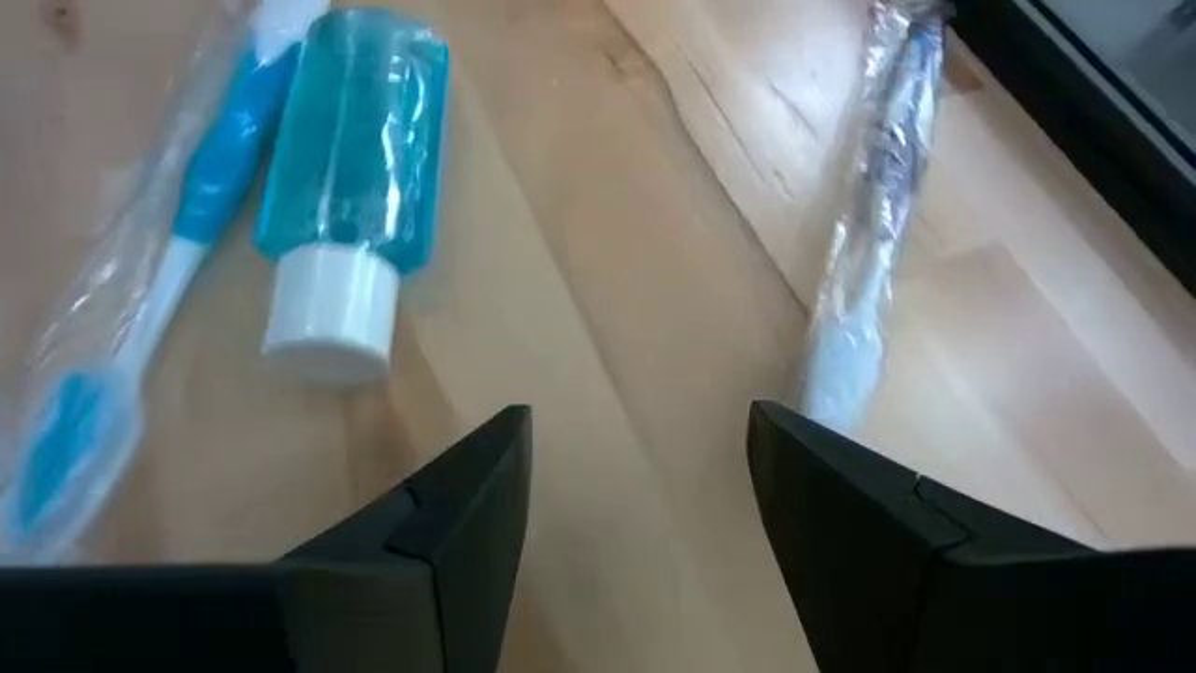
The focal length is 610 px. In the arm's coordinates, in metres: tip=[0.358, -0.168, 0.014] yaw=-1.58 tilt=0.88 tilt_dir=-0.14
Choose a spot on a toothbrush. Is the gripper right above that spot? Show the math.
Toothbrush: pixel (81, 445)
Going straight down, the gripper lands at: (630, 468)
Error right in the image: about -0.092 m
Error up in the image: about -0.007 m, after correcting for the viewing angle (in raw pixels, the point is above the landing spot)
Image right, in the arm's axes = (cos(yaw), sin(yaw)) = (cos(-1.58), sin(-1.58)) = (-0.009, -1.000)
Image up, in the arm's axes = (-sin(yaw), cos(yaw)) = (1.000, -0.009)
Move = error right * image right + error up * image up = -0.092 * (-0.009, -1.000) + (-0.007) * (1.000, -0.009) = (-0.006, 0.092) m
Target = tip + move = (0.358, -0.168) + (-0.006, 0.092) = (0.352, -0.076) m
Distance to move = sqrt((-0.006)^2 + 0.092^2) = 0.092 m
Lined up (within 0.02 m)? 0.092 >= 0.02, so no
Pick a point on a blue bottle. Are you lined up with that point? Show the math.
Blue bottle: pixel (346, 221)
Going straight down, the gripper lands at: (630, 468)
Error right in the image: about -0.060 m
Error up in the image: about 0.038 m
Image right, in the arm's axes = (cos(yaw), sin(yaw)) = (cos(-1.58), sin(-1.58)) = (-0.009, -1.000)
Image up, in the arm's axes = (-sin(yaw), cos(yaw)) = (1.000, -0.009)
Move = error right * image right + error up * image up = -0.060 * (-0.009, -1.000) + 0.038 * (1.000, -0.009) = (0.039, 0.060) m
Target = tip + move = (0.358, -0.168) + (0.039, 0.060) = (0.397, -0.108) m
Distance to move = sqrt(0.039^2 + 0.060^2) = 0.072 m
Lined up (within 0.02 m)? 0.072 >= 0.02, so no
